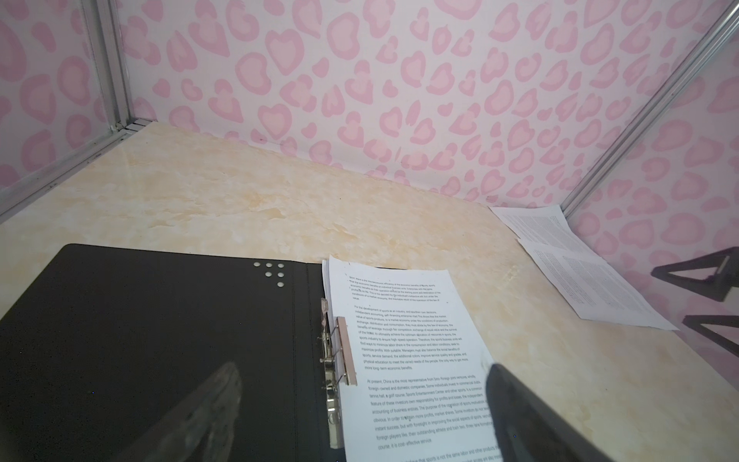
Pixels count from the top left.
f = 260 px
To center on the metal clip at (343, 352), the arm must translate left.
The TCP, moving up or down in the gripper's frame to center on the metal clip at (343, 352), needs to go 0.127 m down.
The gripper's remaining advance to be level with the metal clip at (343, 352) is 0.117 m.
